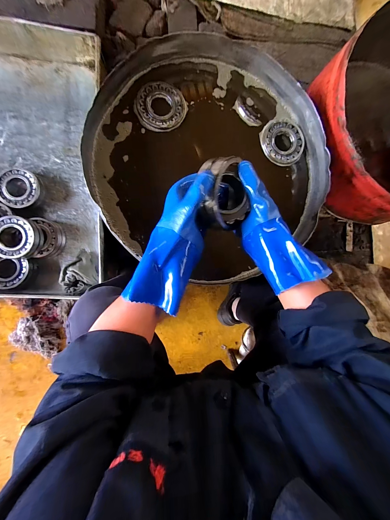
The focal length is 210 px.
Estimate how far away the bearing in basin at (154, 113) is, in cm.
49.6
